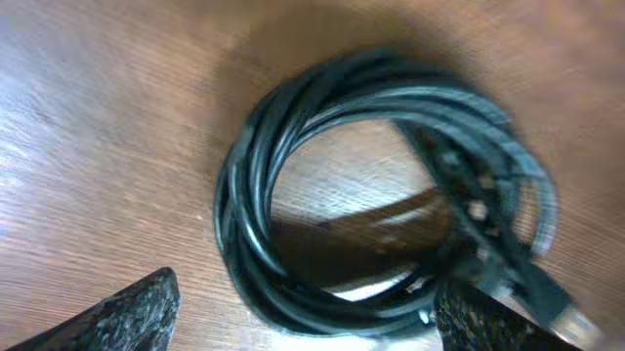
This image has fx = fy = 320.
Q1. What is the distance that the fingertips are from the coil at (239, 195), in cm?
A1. 4.0

